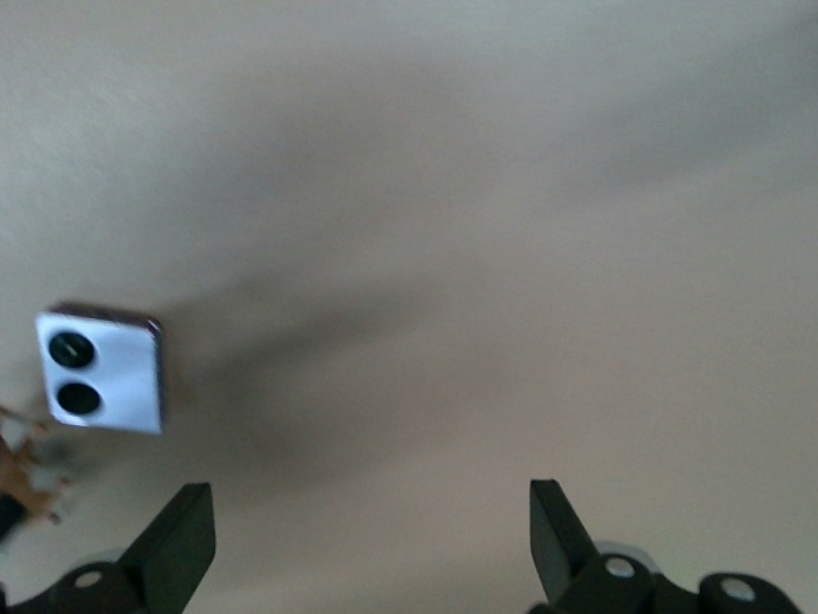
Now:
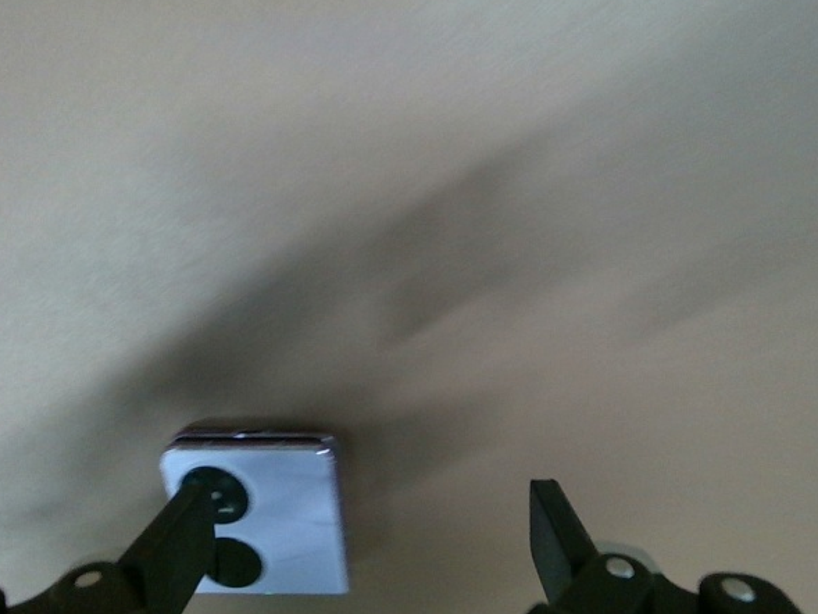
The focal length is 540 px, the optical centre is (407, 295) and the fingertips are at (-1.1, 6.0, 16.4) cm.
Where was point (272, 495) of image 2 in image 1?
[112, 357]
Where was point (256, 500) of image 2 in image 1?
[100, 359]
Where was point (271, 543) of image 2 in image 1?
[109, 390]
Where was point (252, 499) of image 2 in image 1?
[98, 358]
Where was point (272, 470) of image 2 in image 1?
[115, 339]
